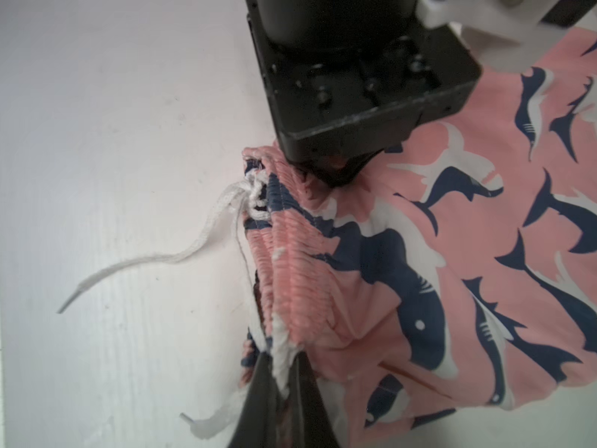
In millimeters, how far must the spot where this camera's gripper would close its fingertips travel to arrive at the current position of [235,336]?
65

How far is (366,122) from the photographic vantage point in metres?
0.084

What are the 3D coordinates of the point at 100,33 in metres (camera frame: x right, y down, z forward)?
(-0.135, -0.121, 0.160)

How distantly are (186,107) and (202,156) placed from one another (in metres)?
0.036

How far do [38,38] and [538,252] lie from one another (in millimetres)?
383

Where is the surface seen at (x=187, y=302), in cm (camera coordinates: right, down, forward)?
(-6.6, 4.4, 14.5)

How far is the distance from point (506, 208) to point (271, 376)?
230 mm

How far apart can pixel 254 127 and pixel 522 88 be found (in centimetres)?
22.7

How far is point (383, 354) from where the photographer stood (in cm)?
14.9

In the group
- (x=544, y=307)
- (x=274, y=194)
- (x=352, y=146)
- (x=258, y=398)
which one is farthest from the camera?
(x=544, y=307)

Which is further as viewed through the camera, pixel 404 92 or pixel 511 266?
pixel 511 266

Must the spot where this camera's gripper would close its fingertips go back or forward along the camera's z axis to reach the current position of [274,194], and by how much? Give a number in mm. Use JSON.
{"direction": "forward", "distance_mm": 23}

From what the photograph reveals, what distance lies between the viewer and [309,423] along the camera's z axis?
0.205 feet

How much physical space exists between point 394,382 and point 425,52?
15.8cm

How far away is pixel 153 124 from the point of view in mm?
160

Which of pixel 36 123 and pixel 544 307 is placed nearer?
pixel 36 123

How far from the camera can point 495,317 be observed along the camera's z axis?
19.1 cm

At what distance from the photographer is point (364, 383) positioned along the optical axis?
0.144 metres

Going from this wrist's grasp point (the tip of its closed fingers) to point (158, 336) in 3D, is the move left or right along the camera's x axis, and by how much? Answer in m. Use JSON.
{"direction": "left", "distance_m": 0.073}

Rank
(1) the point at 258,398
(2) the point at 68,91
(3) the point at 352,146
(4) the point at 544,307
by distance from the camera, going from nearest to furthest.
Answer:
(1) the point at 258,398 < (3) the point at 352,146 < (2) the point at 68,91 < (4) the point at 544,307

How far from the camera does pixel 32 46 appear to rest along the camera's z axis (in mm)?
145

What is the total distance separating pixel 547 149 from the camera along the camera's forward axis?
9.17 inches

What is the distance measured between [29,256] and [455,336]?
0.823ft

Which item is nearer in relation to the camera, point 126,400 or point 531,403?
point 126,400

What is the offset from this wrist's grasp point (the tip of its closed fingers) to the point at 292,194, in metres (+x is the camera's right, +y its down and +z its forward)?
(0.003, -0.063, 0.026)

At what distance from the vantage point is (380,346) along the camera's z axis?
0.150 meters

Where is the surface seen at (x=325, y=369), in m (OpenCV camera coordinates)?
(0.013, 0.066, 0.125)
